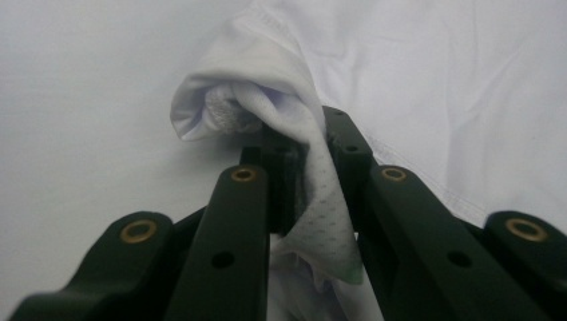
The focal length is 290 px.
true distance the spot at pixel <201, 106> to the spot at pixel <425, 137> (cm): 8.4
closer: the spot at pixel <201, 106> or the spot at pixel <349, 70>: spot at pixel <201, 106>
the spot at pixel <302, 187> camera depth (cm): 8.3
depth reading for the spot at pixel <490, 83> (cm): 11.7
